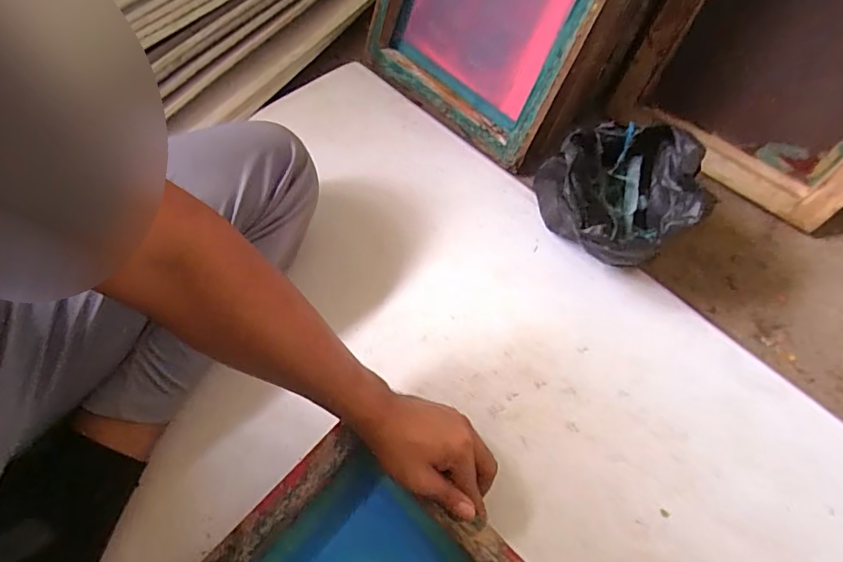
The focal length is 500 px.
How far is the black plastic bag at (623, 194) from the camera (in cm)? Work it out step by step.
Edge pixels: (534, 194), (712, 195)
True size ~ 21.4 cm
Size in the image = sqrt((712 - 534)**2 + (195 - 194)**2) = 178 px
Distance from the camera = focal length * true size / size in the image = 500 * 21.4 / 178 = 60.1 cm
